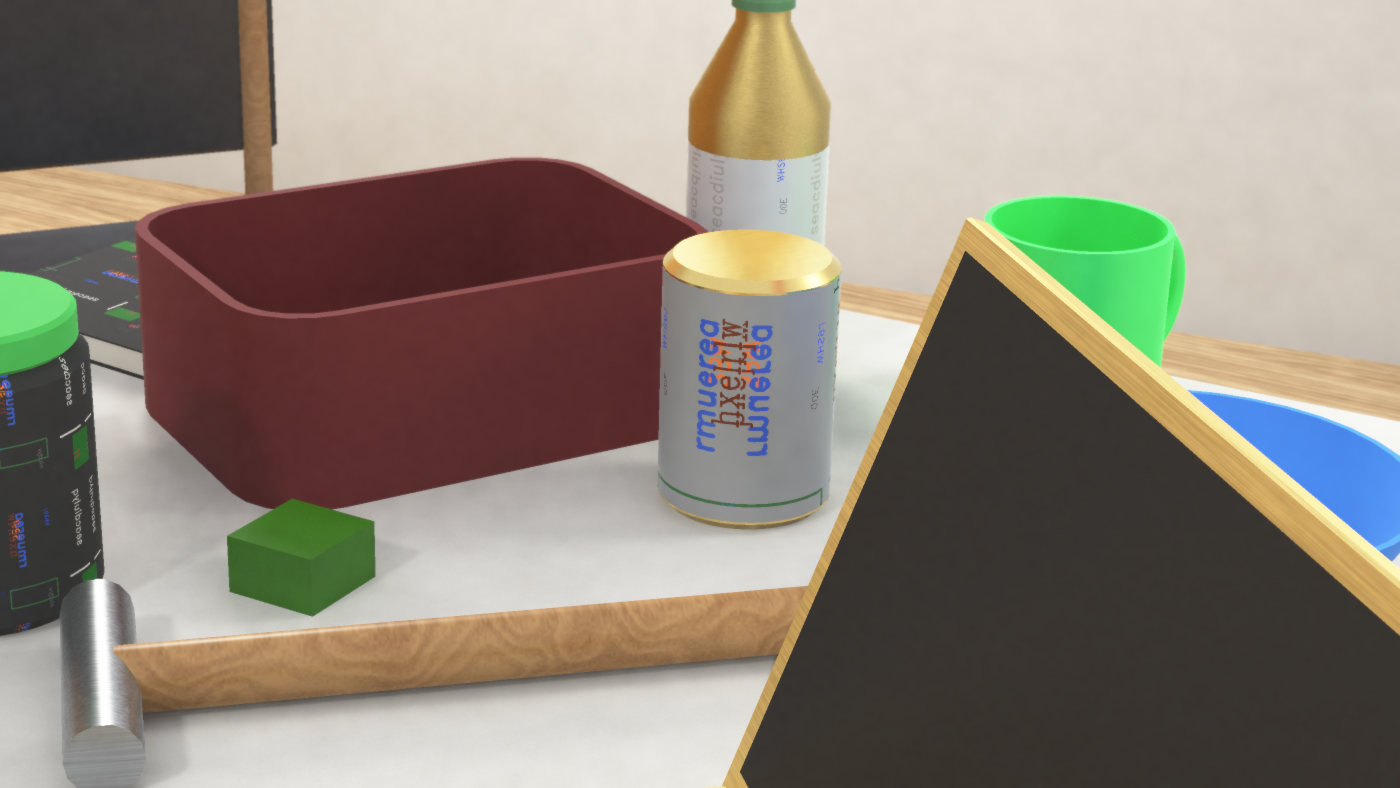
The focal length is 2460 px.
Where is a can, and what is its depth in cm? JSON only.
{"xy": [747, 377], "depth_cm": 99.8}
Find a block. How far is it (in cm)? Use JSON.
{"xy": [301, 557], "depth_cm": 93.6}
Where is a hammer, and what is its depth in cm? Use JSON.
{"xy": [368, 659], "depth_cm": 87.4}
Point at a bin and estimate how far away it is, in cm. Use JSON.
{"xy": [409, 358], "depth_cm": 102.9}
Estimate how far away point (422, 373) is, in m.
1.035
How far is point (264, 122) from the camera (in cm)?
243.5
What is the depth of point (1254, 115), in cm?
342.1
